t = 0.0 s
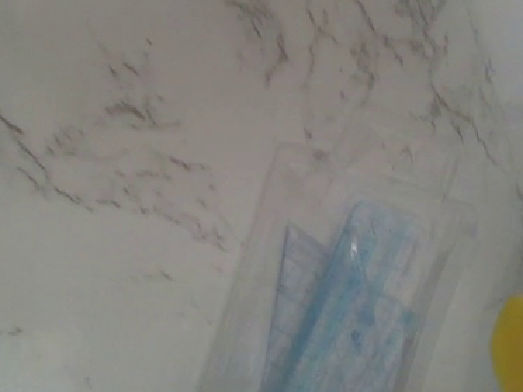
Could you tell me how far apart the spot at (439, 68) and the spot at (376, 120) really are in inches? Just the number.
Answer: 1.2
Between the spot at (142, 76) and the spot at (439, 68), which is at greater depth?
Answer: spot at (439, 68)
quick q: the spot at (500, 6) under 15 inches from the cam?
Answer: Yes.
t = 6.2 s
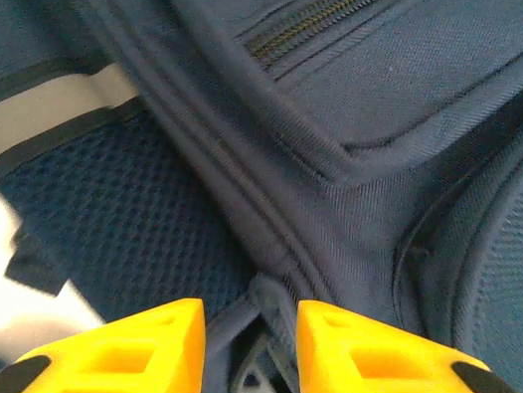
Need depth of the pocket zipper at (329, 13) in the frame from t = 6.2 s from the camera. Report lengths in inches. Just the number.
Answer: 4.2
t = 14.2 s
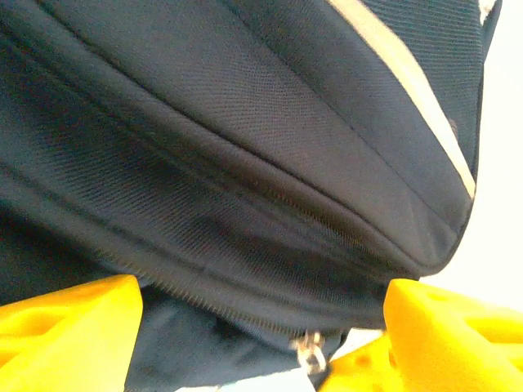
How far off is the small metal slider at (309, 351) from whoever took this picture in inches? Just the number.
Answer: 4.4
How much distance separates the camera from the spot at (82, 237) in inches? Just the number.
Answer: 3.2
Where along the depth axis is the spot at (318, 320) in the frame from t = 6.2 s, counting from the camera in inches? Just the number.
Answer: 3.1
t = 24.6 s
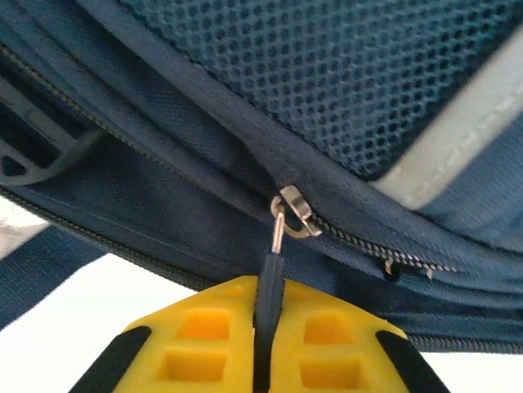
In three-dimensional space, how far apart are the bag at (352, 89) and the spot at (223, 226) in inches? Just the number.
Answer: 2.4
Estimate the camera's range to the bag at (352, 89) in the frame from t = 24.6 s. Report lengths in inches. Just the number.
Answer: 2.5
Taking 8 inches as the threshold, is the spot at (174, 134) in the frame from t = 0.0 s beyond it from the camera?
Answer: No.
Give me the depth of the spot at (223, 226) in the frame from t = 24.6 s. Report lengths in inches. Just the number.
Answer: 4.2
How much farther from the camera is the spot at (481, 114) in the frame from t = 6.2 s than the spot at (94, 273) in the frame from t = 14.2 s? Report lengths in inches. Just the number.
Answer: 0.9
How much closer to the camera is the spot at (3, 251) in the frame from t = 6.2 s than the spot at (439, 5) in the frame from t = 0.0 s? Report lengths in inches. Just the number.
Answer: 1.4
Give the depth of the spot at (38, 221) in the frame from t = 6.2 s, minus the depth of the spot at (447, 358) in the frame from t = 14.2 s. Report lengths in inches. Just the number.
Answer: 1.4
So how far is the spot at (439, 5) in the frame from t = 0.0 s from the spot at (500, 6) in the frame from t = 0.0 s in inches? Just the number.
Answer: 1.1
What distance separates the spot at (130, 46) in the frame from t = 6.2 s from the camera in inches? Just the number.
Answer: 3.9
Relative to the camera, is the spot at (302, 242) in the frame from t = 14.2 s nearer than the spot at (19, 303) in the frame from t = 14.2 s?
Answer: No.
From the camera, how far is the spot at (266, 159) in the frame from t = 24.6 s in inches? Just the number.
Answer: 3.0
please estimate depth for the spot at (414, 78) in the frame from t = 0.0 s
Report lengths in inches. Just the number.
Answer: 7.0
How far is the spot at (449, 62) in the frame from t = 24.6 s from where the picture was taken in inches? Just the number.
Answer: 2.5
